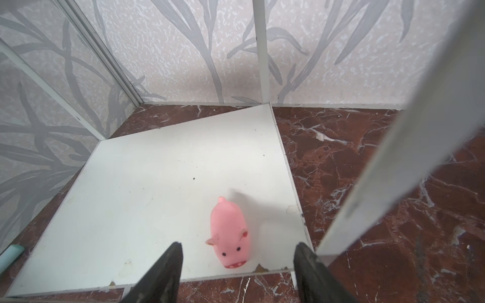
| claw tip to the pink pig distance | 0.03 metres |
